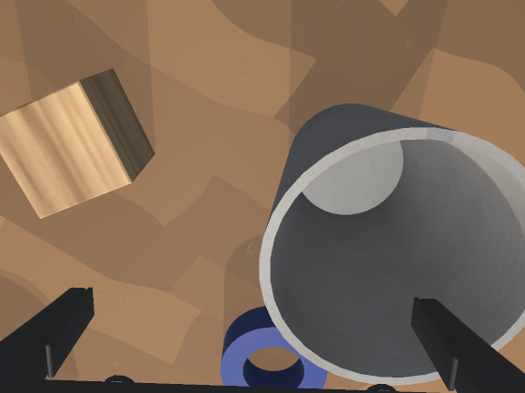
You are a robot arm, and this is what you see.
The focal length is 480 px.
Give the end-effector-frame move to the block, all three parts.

7.0 centimetres to the left, then 3.0 centimetres up, then 7.1 centimetres forward

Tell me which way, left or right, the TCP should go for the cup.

Right

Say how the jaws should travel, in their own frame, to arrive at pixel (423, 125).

4.3 centimetres to the right, then 4.4 centimetres up, then 1.3 centimetres forward

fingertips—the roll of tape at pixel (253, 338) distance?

12.7 centimetres

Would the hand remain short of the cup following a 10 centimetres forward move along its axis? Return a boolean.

False

